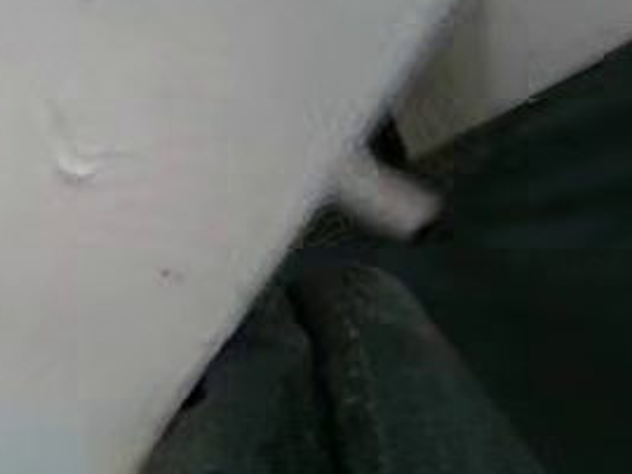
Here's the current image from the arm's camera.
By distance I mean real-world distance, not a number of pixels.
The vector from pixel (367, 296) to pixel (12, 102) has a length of 1.3 inches.
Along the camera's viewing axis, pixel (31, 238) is 2.6 inches out.
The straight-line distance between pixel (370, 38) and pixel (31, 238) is 1.1 inches.
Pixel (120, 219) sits 2.7 inches from the camera.
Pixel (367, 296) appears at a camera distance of 3.2 inches.
